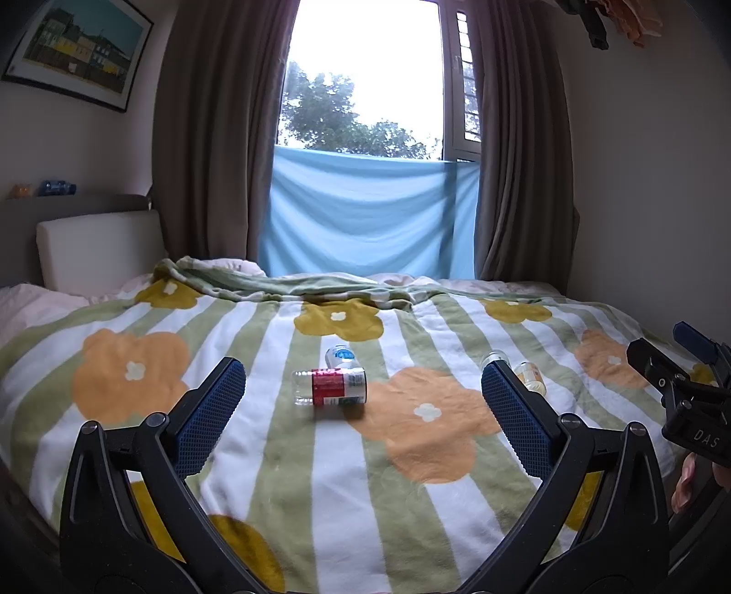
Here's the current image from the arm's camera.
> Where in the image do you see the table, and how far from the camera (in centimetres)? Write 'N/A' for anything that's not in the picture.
N/A
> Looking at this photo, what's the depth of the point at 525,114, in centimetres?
102.4 cm
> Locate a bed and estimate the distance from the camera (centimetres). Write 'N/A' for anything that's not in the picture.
283,466, 29.1 cm
